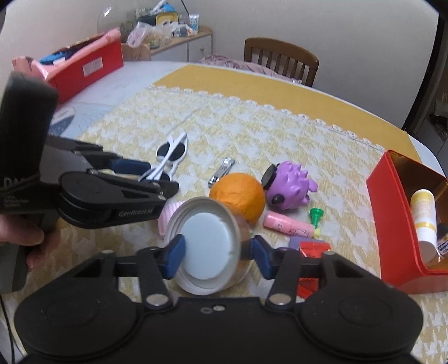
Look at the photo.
How far is the purple spiky toy from me, looking through this camera, in millimeters? -> about 198 mm
will need to grip the pink tube, how wide is it
(in millimeters) -> about 18 mm
Compute the depth of the open red box in camera coordinates. (in millimeters) -> about 178 mm
What's the 3D distance the open red box near column 392, row 224 to the purple spiky toy near column 291, row 184, in millimeters? -> about 138 mm
What's the spatial distance between the pink tube near column 288, row 225 and the round metal lid near column 206, row 246, in millimeters? -> about 99 mm
